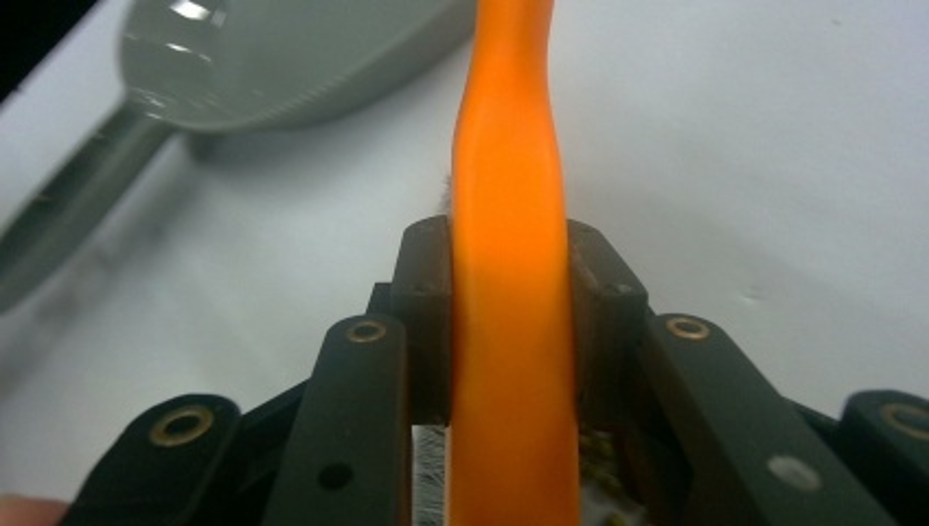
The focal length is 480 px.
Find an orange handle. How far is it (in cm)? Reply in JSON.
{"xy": [511, 478], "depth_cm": 7.5}
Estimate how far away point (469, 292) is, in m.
0.08
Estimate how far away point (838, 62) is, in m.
0.14
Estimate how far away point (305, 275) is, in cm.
17.7
